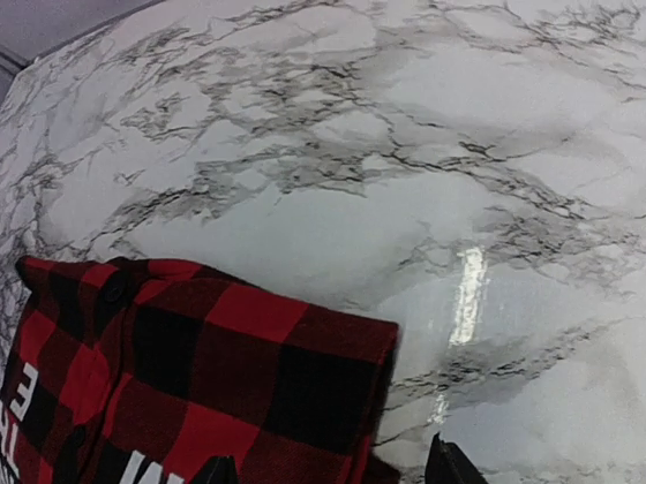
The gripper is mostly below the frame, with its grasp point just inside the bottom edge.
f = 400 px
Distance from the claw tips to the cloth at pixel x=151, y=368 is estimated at 115 mm.
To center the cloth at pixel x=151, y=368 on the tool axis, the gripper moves 80 mm to the left and 30 mm down.
